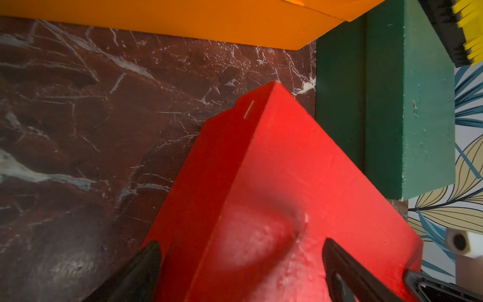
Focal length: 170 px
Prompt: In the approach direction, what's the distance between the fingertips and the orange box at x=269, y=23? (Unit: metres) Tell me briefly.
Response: It's 0.162 metres.

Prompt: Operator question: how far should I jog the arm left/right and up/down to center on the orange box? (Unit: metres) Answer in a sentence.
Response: The move is 0.031 metres to the right and 0.120 metres up.

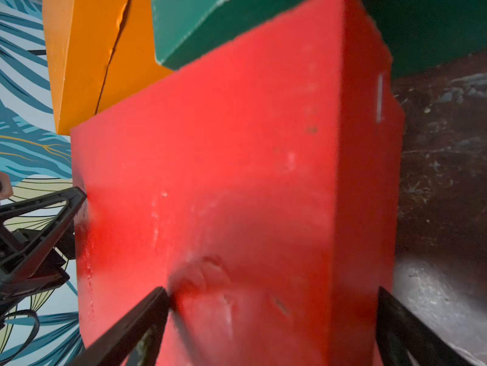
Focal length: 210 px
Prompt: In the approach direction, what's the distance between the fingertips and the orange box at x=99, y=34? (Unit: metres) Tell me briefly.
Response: It's 0.206 metres.

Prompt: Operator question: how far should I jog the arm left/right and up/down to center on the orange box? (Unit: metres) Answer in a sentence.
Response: The move is 0.189 metres to the left and 0.121 metres up.

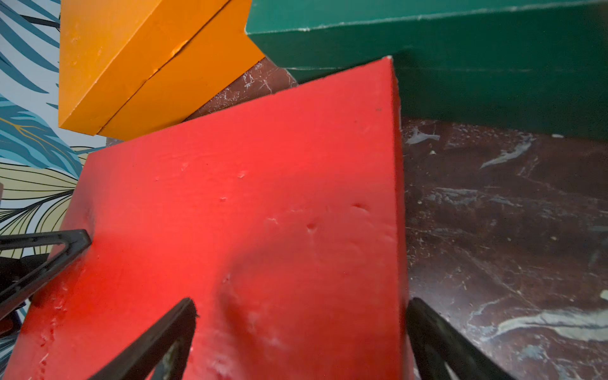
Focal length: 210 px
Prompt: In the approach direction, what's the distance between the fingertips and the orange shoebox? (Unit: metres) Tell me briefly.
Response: It's 0.219 metres.

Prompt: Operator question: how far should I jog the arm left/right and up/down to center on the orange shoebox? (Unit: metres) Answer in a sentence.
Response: The move is 0.173 metres to the left and 0.103 metres up.

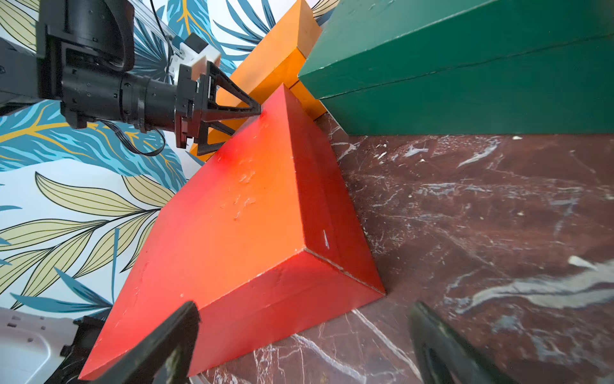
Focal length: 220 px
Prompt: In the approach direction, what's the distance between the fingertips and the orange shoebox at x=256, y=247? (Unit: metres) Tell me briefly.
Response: It's 0.060 metres.

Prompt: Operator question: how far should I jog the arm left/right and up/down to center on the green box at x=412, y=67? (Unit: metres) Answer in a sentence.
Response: The move is 0.091 metres to the right and 0.092 metres up.

